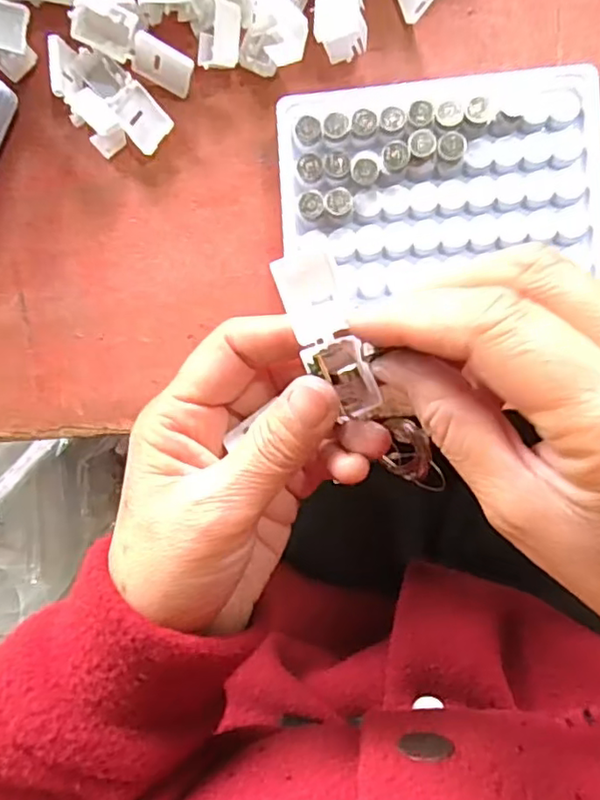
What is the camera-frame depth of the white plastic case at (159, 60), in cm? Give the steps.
Edges: (133, 47), (190, 82)
Real span parallel to the image plane: about 3.0 cm
Span in the image = sqrt((190 - 133)^2 + (82 - 47)^2) = 67 px
Focal length: about 600 px
Distance = focal length * real span / span in the image = 600 * 3.0 / 67 = 26.9 cm
